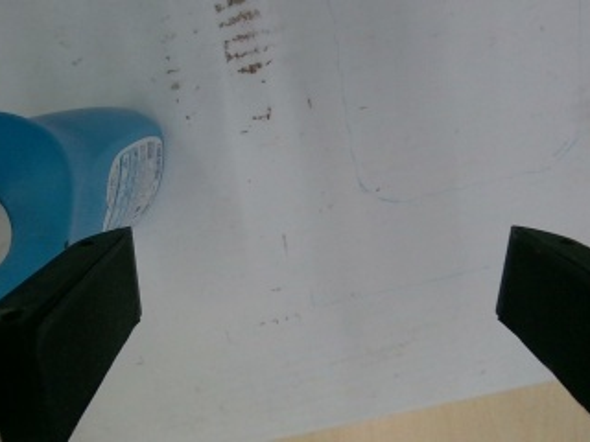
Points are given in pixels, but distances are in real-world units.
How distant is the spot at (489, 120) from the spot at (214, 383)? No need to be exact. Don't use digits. thirty-one centimetres
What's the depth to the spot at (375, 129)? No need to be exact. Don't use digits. thirty centimetres
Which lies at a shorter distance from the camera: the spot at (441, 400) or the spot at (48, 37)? the spot at (48, 37)
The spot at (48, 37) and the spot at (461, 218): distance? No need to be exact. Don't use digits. thirty-three centimetres
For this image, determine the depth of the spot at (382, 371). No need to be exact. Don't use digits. thirty-five centimetres
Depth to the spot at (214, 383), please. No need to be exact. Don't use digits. thirty-four centimetres
